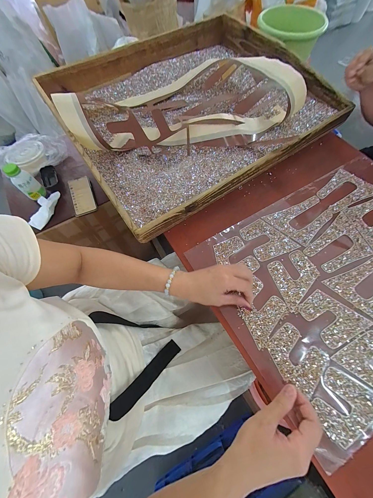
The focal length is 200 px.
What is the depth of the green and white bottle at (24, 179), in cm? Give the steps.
Edge pixels: (6, 163), (44, 197)
Physical size ≈ 17.2 cm
Size in pixels = √((44 − 6)² + (197 − 163)²) = 51 px
Distance from the camera = focal length × physical size / size in pixels = 200 × 17.2 / 51 = 67.5 cm
